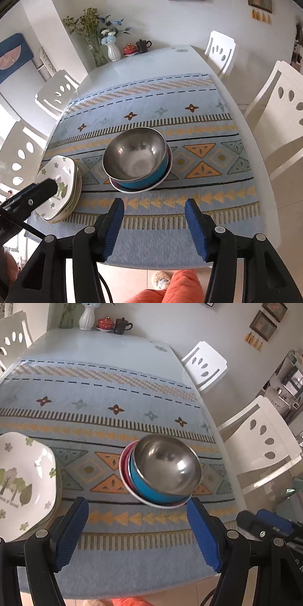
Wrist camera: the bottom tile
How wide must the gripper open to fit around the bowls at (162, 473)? 137 mm
